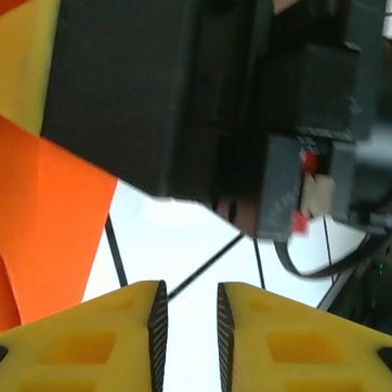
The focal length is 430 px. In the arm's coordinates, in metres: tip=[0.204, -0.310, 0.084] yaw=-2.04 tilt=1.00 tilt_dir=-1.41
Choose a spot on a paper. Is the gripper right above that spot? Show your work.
Paper: pixel (6, 229)
Where the gripper would land: (13, 256)
Error right in the image: about -0.003 m
Error up in the image: about 0.010 m
Image right, in the arm's axes = (cos(yaw), sin(yaw)) = (cos(-2.04), sin(-2.04)) = (-0.452, -0.892)
Image up, in the arm's axes = (-sin(yaw), cos(yaw)) = (0.892, -0.452)
Move = error right * image right + error up * image up = -0.003 * (-0.452, -0.892) + 0.010 * (0.892, -0.452) = (0.010, -0.002) m
Goal = tip + move = (0.204, -0.310) + (0.010, -0.002) = (0.214, -0.312) m
Length of the move = sqrt(0.010^2 + (-0.002)^2) = 0.010 m
Lined up (within 0.02 m)? 0.010 < 0.02, so yes
